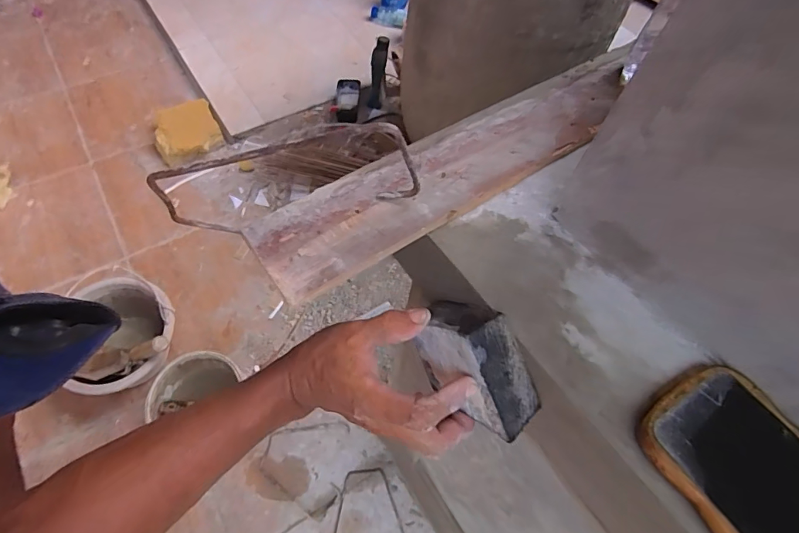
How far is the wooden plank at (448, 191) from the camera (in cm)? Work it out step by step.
Endpoints: (254, 253), (625, 52)
Actual size ≈ 33.1 cm
Size in the image = √((625 - 254)² + (253 - 52)²) = 422 px
Focal length ≈ 460 px
Distance = focal length × actual size / size in the image = 460 × 33.1 / 422 = 36.1 cm
